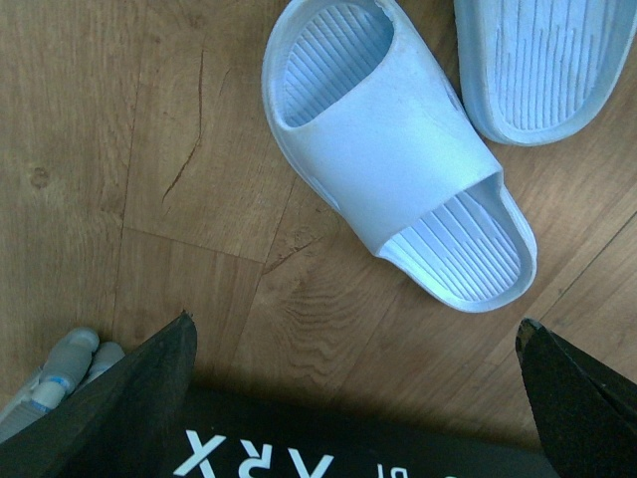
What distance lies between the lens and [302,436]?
0.303m

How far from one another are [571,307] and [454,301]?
0.374 ft

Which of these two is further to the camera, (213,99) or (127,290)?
(127,290)

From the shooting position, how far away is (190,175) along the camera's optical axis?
0.269m

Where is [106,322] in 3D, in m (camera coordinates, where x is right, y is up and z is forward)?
(-0.184, -0.067, 0.342)

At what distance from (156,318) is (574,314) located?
353 millimetres

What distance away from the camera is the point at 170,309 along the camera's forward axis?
33.3 cm

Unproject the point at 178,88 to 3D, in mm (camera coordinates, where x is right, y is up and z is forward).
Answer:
(-84, 95, 239)

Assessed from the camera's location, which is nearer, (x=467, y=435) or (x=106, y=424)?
(x=106, y=424)

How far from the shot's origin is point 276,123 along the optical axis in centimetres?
22.4

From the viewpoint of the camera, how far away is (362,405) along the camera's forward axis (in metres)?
0.394

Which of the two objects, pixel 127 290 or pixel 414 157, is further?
pixel 127 290

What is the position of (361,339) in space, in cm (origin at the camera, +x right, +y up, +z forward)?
(3.8, -8.2, 34.6)

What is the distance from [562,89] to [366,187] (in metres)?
0.124

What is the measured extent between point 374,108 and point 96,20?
165 millimetres

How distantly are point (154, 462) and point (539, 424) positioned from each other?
8.6 centimetres

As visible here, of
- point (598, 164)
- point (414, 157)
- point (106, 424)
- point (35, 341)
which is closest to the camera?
point (106, 424)

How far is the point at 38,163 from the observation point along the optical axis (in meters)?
0.266

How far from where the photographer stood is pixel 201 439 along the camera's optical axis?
28.4 cm

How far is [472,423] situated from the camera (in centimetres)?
40.5

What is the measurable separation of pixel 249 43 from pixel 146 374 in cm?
20.4

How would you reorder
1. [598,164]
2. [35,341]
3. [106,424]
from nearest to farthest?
[106,424]
[598,164]
[35,341]

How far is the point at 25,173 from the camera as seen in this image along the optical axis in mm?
270
